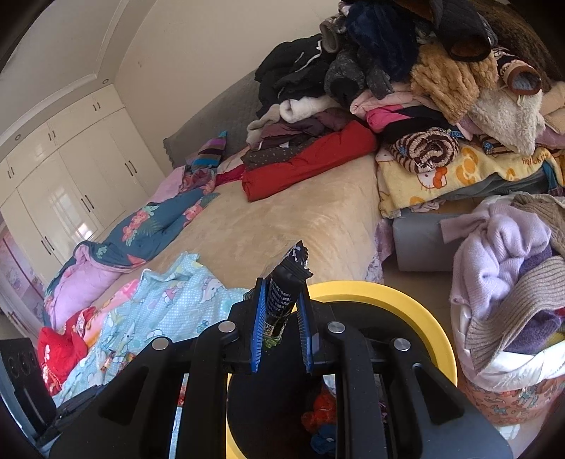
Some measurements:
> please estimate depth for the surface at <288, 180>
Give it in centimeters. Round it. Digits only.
71
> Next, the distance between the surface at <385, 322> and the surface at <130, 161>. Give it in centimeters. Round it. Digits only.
331
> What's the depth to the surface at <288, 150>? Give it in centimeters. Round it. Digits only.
76
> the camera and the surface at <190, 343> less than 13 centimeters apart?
Yes.
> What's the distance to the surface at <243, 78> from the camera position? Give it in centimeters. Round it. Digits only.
132
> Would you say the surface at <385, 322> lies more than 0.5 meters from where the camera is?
No.
